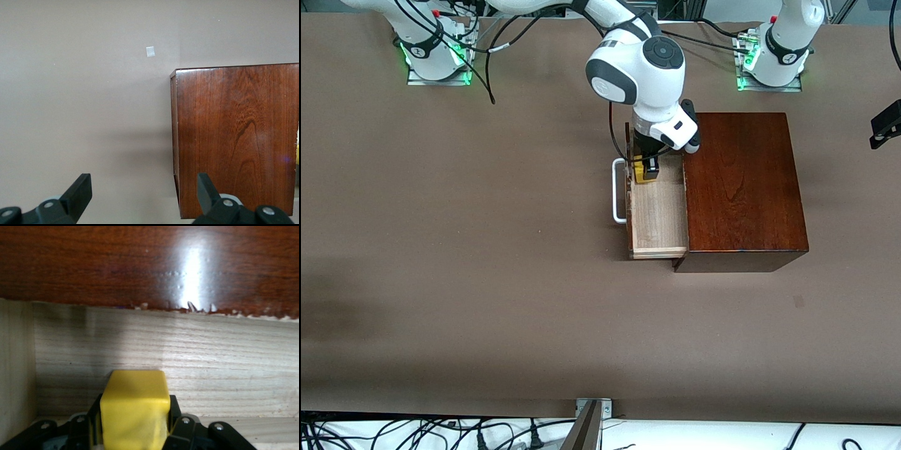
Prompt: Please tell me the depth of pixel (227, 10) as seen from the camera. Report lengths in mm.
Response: 542 mm

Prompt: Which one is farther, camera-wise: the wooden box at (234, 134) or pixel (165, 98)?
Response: pixel (165, 98)

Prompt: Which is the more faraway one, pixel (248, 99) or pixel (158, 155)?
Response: pixel (158, 155)

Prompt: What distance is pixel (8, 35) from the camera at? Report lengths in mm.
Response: 581 mm

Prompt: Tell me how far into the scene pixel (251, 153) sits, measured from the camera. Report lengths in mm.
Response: 390 mm

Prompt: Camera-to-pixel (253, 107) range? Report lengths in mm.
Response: 376 mm

